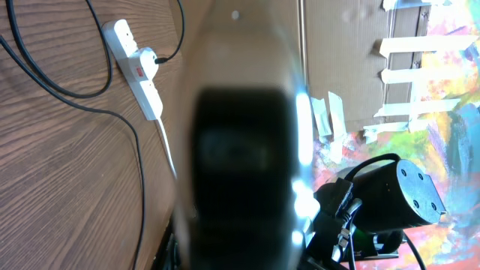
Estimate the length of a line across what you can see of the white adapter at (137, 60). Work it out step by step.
True size ≈ 19.8 cm
Edges: (117, 21), (162, 109)
Apparent size = sqrt((162 - 117)^2 + (109 - 21)^2) = 99 px
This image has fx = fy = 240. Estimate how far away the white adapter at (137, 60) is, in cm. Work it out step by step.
Depth = focal length * true size / apparent size = 240 * 19.8 / 99 = 48.0 cm
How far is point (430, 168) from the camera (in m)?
1.124
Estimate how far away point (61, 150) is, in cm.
29.7
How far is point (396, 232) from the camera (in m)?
0.268
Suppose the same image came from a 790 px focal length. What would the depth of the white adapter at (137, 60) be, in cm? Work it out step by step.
Depth = focal length * true size / apparent size = 790 * 19.8 / 99 = 158.0 cm
